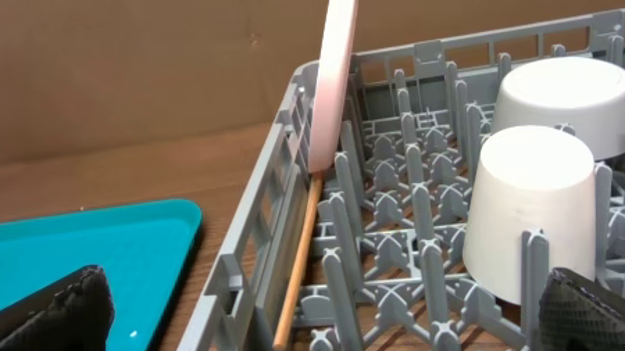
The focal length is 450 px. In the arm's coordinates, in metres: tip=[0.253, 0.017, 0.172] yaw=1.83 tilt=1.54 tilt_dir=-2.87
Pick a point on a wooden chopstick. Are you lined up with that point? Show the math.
Wooden chopstick: pixel (296, 267)
Going straight down, the gripper lands: below the image
Error right in the image ≈ -0.051 m
Error up in the image ≈ 0.168 m
Image right, in the arm's axes = (cos(yaw), sin(yaw)) = (cos(1.83), sin(1.83)) = (-0.256, 0.967)
Image up, in the arm's axes = (-sin(yaw), cos(yaw)) = (-0.967, -0.256)
Move = error right * image right + error up * image up = -0.051 * (-0.256, 0.967) + 0.168 * (-0.967, -0.256) = (-0.149, -0.092) m
Target = tip + move = (0.253, 0.017) + (-0.149, -0.092) = (0.104, -0.075) m
Length of the move = sqrt((-0.149)^2 + (-0.092)^2) = 0.175 m
Lined up (within 0.02 m)? 0.175 >= 0.02, so no
